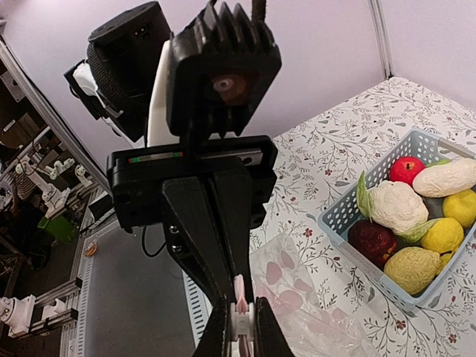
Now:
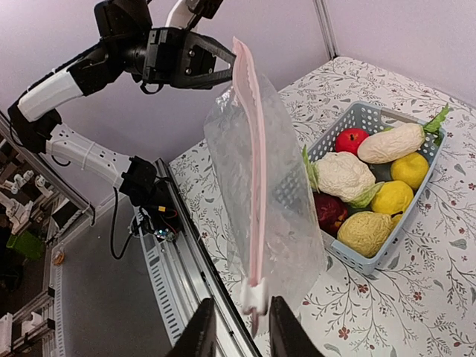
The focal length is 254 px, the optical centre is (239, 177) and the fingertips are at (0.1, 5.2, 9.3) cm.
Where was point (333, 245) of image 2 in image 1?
[380, 279]
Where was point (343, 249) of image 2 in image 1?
[389, 284]
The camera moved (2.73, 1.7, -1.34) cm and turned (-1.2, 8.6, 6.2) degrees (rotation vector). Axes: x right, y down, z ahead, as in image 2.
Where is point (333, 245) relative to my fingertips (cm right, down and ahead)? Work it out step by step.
Same point in image 1: (380, 279)
Lens distortion: too large to triangulate
Estimated depth ≈ 31.2 cm
Right of the camera ≈ 12.5 cm
Down from the camera ≈ 9.1 cm
From the fingertips = (right, down, depth) − fingertips = (12.5, 9.1, 31.2) − (0.1, 5.2, 9.3) = (12.4, 3.9, 21.9) cm
Between the fingers? no
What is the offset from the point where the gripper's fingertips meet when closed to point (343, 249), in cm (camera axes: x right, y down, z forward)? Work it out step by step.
Same point in image 1: (389, 284)
Lens distortion: too large to triangulate
Estimated depth ≈ 30.3 cm
Right of the camera ≈ 13.6 cm
Down from the camera ≈ 9.4 cm
From the fingertips = (right, down, depth) − fingertips = (13.6, 9.4, 30.3) − (0.1, 5.2, 9.3) = (13.5, 4.2, 21.0) cm
Between the fingers? no
